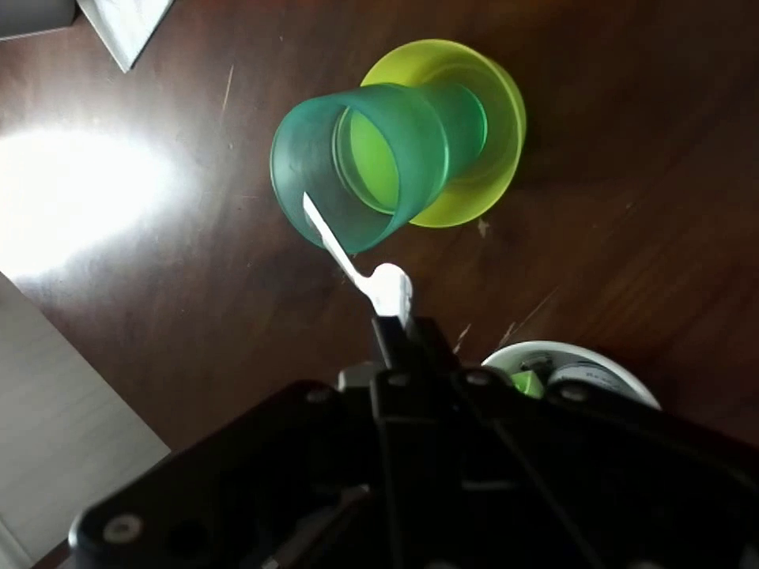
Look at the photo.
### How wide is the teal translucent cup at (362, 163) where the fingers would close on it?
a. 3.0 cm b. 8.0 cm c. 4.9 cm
b. 8.0 cm

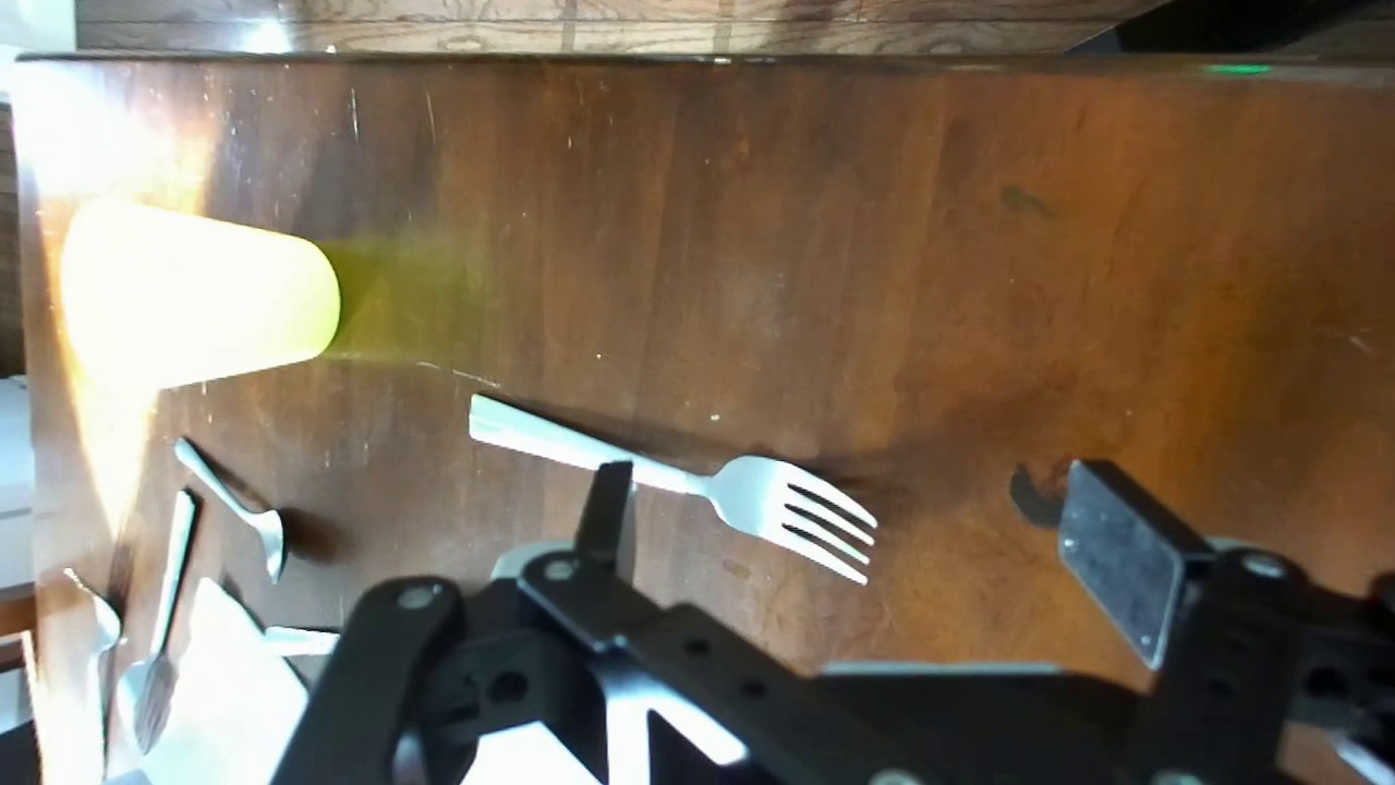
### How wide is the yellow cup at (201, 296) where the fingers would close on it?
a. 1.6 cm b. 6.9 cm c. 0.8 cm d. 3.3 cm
b. 6.9 cm

